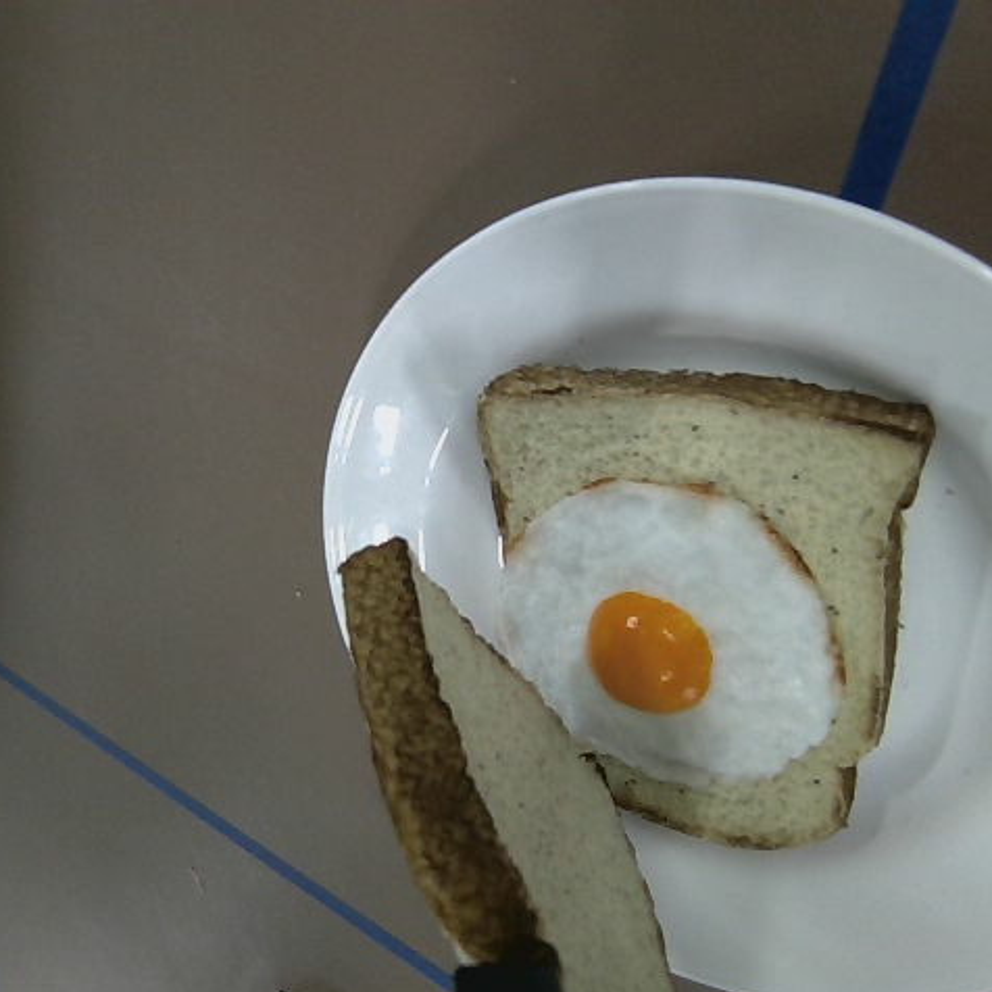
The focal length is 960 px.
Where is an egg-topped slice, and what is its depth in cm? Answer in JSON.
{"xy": [663, 615], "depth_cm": 24.7}
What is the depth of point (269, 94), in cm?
29.6
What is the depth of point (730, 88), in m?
0.225
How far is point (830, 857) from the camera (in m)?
0.261
